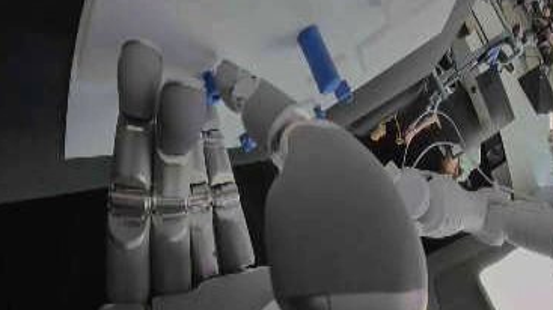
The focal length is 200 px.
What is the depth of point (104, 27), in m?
0.07
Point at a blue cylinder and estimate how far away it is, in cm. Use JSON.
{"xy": [324, 71], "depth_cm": 12.1}
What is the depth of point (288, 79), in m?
0.21
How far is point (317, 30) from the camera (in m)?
0.13
